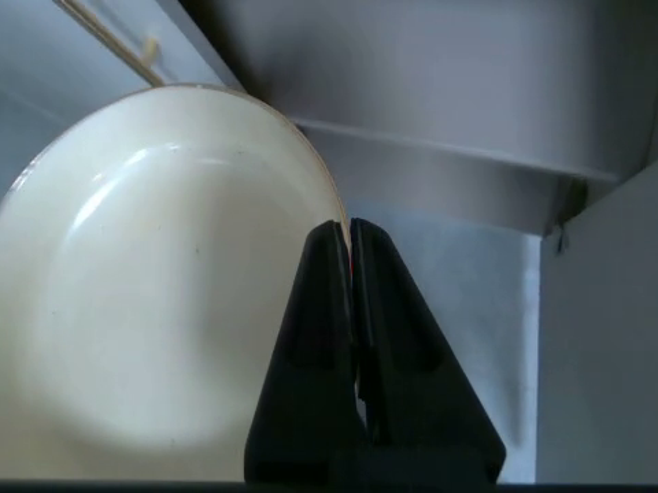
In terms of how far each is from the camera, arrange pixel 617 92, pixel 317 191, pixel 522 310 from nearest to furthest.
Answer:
pixel 317 191 < pixel 617 92 < pixel 522 310

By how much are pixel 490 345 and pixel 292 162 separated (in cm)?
77.1

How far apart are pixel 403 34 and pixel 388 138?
12.8cm

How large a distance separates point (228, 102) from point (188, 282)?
7.4 cm

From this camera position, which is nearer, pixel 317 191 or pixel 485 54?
pixel 317 191

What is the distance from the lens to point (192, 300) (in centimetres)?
18.0

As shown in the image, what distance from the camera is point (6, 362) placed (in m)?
0.172

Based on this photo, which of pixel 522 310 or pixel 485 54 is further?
pixel 522 310

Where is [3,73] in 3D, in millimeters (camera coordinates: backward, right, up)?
(-548, -411, 219)

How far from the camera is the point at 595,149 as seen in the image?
45.0cm

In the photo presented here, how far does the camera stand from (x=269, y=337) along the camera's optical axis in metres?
0.167

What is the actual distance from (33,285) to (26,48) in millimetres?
382

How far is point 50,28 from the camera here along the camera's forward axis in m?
0.375

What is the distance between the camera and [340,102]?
52.9 cm

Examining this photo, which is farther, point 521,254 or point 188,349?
point 521,254

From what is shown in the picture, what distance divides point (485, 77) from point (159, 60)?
0.336 m

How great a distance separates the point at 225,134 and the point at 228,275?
5.7 centimetres

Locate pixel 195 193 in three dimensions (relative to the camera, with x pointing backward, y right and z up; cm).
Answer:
(-18.7, -5.6, 2.2)

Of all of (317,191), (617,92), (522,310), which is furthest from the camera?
(522,310)

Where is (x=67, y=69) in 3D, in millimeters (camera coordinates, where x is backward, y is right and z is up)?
(-473, -283, 193)

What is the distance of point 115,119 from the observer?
7.15 inches

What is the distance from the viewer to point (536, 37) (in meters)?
0.486

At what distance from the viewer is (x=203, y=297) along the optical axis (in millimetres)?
179
